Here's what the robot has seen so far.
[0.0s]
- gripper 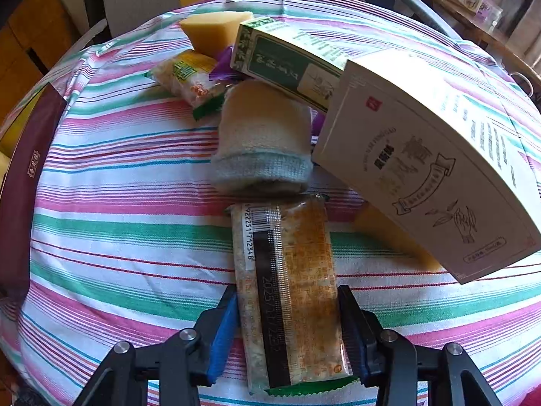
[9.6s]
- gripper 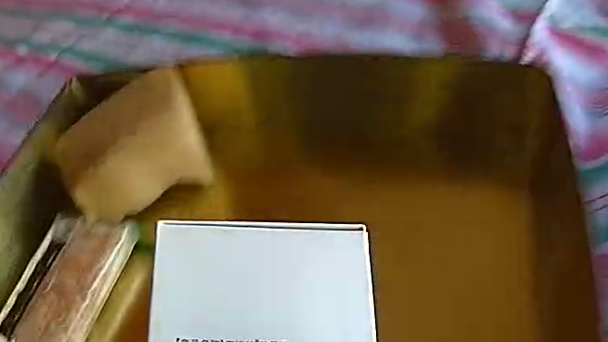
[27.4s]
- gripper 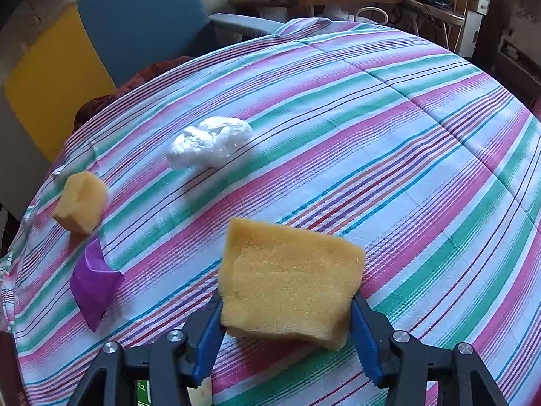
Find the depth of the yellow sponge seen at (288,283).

I'd estimate 4.1 inches.

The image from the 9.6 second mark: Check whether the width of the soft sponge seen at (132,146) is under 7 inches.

Yes.

